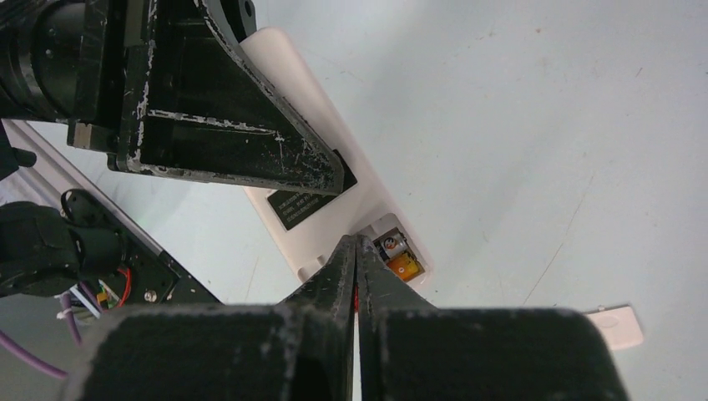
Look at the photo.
How much distance separates the camera from the dark battery located at (390, 246)? Give it in inches. Number only. Answer: 5.8
Say the depth of the remote located at (335, 210). Give it in inches. Number only. Answer: 5.9
How far from the camera would you say the orange battery located at (404, 266) is? Give it in inches. Number only. Answer: 5.8
Please tell me the depth of point (514, 279) as seen from the camera. Give it in inches. Number only. Answer: 14.2
quick q: point (235, 25) farther from cam than point (316, 244)? Answer: Yes
How far is it from the dark battery located at (390, 246) over to the orange battery located at (404, 266)? Give it in inches. Number only. Answer: 0.4
